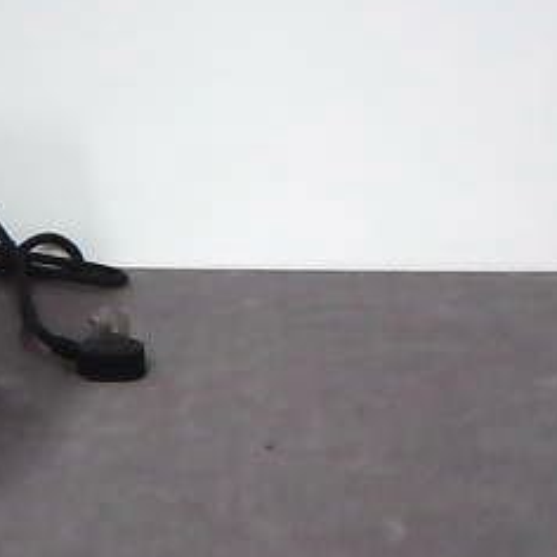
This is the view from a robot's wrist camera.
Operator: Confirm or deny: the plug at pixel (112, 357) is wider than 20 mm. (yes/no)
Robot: yes
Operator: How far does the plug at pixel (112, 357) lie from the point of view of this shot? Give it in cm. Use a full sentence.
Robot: In this image, the depth of the plug at pixel (112, 357) is roughly 57.3 cm.
